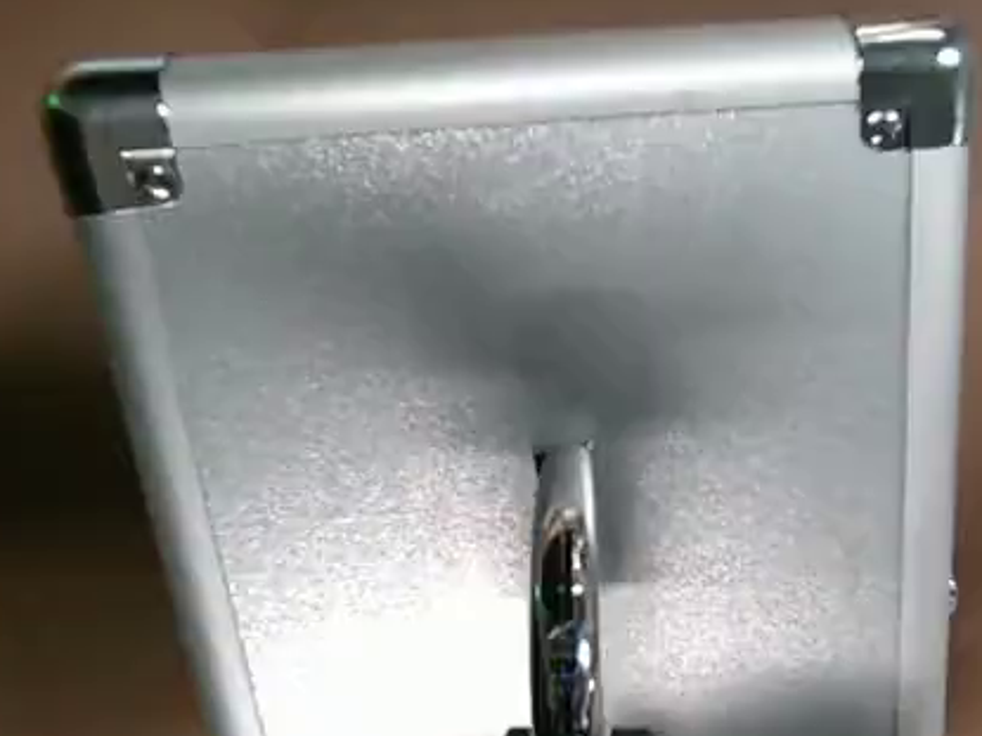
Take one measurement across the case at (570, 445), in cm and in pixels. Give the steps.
Physical span ≈ 15.2 cm
Endpoints: (130, 428), (951, 460)
Span in pixels = √((951 − 130)² + (460 − 428)²) = 822 px
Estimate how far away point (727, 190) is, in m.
0.162
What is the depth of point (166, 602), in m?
0.328
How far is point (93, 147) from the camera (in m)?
0.140
